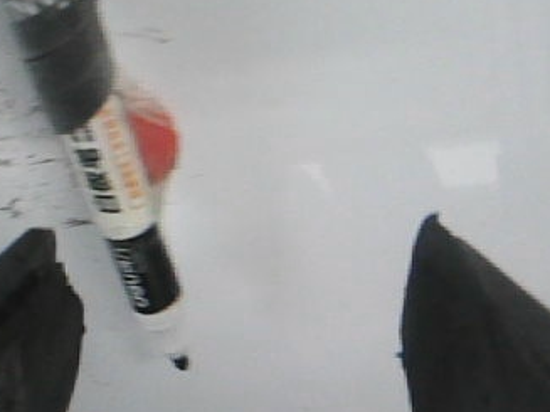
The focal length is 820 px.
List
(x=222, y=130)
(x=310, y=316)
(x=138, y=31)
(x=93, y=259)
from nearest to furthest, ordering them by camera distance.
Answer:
1. (x=138, y=31)
2. (x=222, y=130)
3. (x=93, y=259)
4. (x=310, y=316)

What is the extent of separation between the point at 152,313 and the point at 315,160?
0.06 meters

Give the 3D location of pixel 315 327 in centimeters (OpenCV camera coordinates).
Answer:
(1.3, 3.9, 28.1)

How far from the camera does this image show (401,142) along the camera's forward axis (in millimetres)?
238

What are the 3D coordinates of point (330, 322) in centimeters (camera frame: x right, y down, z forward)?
(1.8, 3.8, 28.0)

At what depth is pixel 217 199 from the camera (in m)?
0.24

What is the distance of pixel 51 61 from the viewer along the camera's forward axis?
7.03 inches

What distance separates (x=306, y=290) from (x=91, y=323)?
0.228 ft

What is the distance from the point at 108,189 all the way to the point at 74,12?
4.8 cm

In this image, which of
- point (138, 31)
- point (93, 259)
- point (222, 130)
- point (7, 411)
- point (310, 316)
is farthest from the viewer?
point (310, 316)

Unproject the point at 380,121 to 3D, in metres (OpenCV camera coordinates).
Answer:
(0.030, -0.024, 0.233)

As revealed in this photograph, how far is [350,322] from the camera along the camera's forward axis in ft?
0.92

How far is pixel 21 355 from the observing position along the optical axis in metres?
0.10

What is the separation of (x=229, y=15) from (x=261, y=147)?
43 millimetres

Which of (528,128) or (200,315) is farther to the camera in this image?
(200,315)

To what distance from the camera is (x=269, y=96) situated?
0.22 m

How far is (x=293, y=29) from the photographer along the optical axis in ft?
0.69

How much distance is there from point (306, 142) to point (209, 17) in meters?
0.05

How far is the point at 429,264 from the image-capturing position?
0.12 m

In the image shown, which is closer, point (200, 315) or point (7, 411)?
point (7, 411)

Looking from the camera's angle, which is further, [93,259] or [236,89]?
[93,259]

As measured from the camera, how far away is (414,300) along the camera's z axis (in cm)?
12.4

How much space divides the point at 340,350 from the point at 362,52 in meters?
0.12
